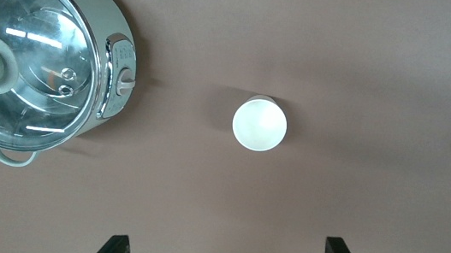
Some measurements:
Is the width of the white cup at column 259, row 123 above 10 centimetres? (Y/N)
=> N
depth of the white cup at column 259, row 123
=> Approx. 47.9 centimetres
